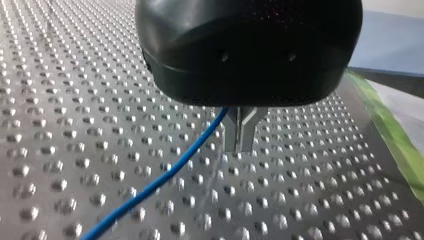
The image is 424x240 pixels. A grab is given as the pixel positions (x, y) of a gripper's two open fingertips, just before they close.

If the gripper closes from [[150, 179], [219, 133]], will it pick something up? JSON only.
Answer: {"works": true}

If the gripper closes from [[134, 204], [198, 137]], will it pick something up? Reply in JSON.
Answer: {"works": false, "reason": "slips"}

